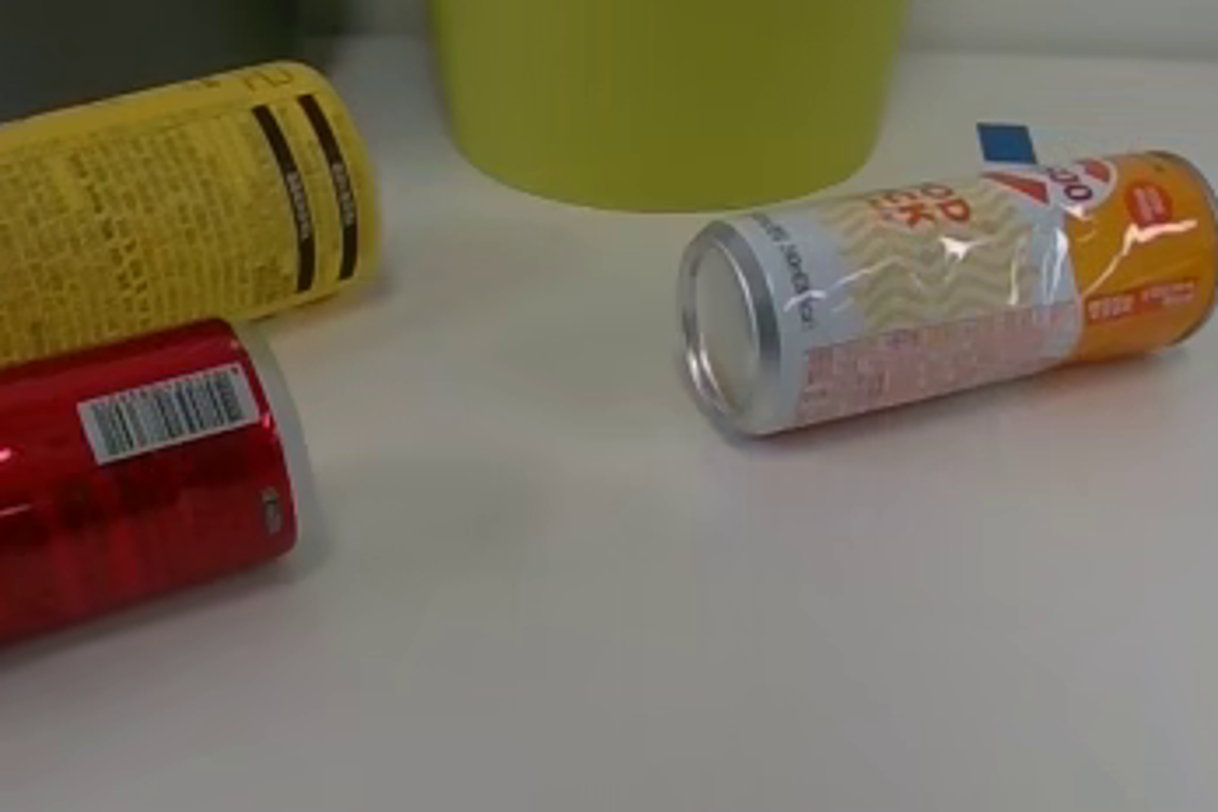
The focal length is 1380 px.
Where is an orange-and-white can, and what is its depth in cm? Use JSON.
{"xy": [764, 323], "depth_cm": 31.2}
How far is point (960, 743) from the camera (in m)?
0.262
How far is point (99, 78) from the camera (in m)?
0.435
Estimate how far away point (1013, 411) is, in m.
0.355
